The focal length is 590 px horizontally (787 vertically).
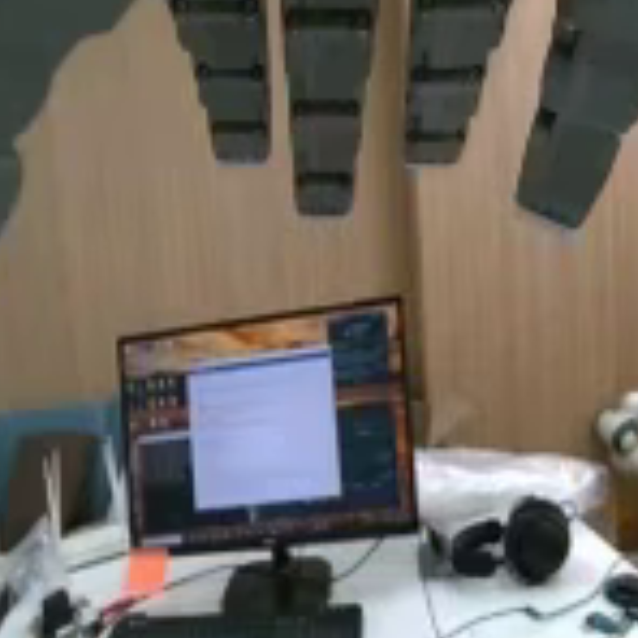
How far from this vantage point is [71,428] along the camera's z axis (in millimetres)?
2422

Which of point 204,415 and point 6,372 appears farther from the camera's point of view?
point 6,372

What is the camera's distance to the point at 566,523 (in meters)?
1.013

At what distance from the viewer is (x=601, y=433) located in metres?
2.472

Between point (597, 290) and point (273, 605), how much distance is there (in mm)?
2060

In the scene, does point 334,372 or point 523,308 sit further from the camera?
point 523,308

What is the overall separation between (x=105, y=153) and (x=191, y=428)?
1857 mm

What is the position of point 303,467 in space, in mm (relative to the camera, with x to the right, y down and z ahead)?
(-28, 202, 1049)

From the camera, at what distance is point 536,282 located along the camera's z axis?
2.545m

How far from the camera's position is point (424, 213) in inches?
98.53

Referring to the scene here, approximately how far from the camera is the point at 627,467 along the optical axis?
2.465m

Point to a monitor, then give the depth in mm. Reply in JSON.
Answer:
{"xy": [265, 433], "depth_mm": 1059}

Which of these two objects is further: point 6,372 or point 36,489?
point 6,372

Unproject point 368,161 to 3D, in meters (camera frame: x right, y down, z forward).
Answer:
(0.216, -0.523, 2.683)

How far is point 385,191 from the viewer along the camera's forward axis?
8.838 ft

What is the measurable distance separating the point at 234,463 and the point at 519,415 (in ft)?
5.929

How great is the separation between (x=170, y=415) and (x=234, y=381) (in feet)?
0.432

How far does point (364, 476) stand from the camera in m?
1.039
